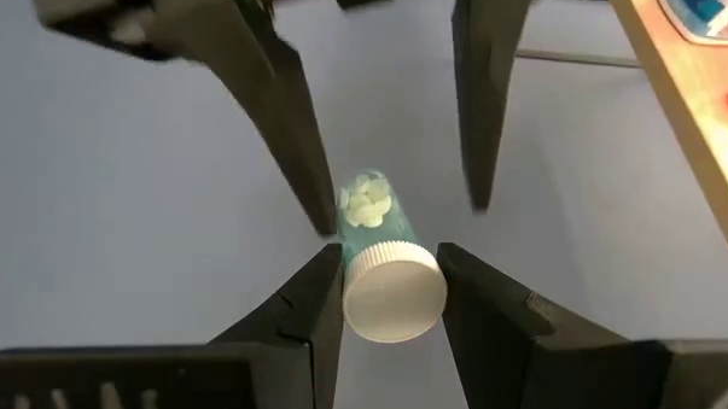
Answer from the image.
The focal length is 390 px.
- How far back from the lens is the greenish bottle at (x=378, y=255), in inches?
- 3.6 inches
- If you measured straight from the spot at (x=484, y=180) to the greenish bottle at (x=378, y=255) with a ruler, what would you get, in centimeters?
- 4.6 centimeters
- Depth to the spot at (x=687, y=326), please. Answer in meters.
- 0.289 meters
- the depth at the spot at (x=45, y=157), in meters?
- 0.296 meters
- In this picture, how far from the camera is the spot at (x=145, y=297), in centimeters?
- 25.7 centimeters
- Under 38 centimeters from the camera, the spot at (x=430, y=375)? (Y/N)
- Y
